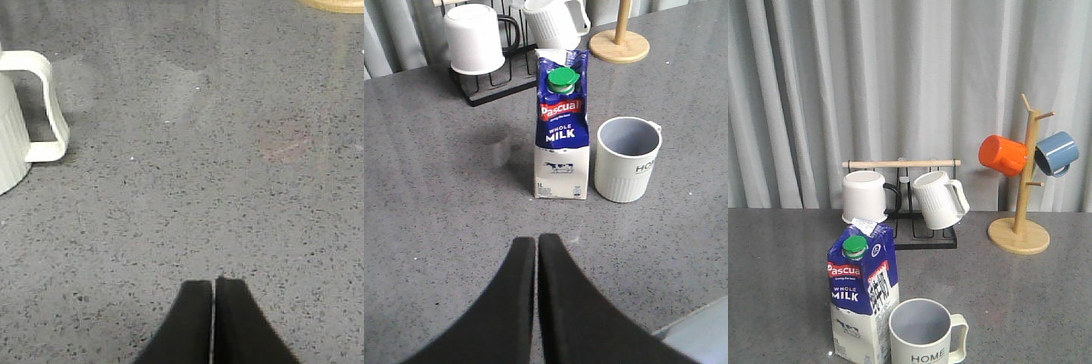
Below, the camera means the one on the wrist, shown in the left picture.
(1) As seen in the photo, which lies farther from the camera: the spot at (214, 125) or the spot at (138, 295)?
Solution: spot at (214, 125)
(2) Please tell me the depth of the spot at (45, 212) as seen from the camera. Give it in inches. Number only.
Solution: 14.1
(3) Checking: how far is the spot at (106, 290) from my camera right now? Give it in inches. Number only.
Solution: 12.3
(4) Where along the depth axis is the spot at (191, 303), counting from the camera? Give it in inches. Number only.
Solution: 3.9
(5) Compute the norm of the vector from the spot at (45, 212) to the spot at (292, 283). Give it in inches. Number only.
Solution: 6.4
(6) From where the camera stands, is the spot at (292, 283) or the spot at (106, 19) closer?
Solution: spot at (292, 283)
